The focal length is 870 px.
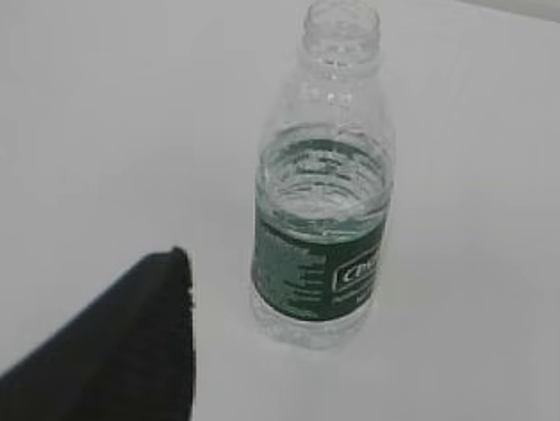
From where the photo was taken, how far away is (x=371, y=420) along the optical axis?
0.406 meters

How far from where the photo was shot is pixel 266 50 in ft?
1.897

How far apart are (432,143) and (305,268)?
179 millimetres

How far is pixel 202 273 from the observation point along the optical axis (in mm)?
457

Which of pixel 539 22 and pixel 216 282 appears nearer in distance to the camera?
pixel 216 282

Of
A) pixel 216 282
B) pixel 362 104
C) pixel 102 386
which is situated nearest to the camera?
pixel 102 386

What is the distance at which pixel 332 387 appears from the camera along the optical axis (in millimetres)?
417

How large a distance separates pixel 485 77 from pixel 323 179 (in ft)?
0.839

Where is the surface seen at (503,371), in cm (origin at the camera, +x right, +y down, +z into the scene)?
(10.8, 7.8, 42.3)

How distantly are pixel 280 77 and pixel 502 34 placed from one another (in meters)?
0.169

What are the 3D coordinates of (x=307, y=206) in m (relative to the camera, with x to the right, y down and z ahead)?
(0.011, -0.002, 0.363)

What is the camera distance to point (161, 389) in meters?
0.110

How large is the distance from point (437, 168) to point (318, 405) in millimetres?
170

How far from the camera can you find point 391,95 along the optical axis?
55.6cm

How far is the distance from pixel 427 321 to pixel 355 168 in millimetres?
116

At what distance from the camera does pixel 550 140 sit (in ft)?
1.752

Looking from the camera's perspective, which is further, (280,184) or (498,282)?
(498,282)

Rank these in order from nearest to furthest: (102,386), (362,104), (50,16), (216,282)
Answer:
(102,386)
(362,104)
(216,282)
(50,16)

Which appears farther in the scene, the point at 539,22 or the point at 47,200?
the point at 539,22

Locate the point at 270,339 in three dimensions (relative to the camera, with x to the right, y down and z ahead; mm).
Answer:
(-4, 61, 433)

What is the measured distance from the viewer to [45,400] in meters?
0.088

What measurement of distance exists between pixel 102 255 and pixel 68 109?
11.2 cm

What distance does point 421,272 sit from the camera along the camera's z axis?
0.463 m
